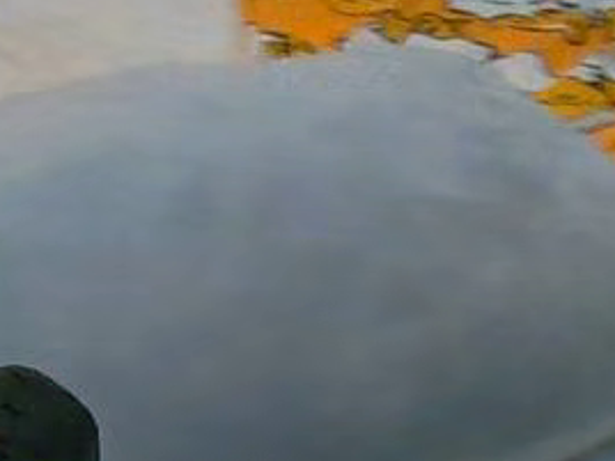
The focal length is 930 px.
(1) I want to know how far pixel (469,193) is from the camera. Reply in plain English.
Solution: Depth: 12.7 in.
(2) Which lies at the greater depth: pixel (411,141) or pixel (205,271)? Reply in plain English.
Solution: My answer is pixel (411,141).
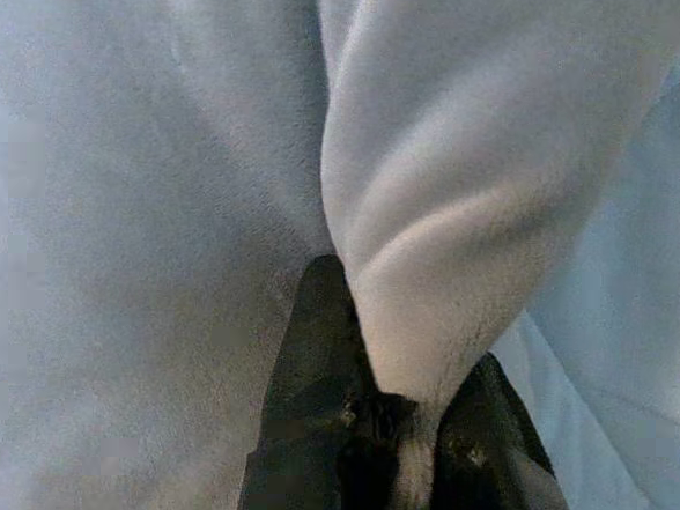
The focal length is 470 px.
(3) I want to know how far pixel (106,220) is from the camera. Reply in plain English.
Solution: Depth: 3.4 in.
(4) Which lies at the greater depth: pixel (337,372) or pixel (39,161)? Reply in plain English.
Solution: My answer is pixel (39,161).
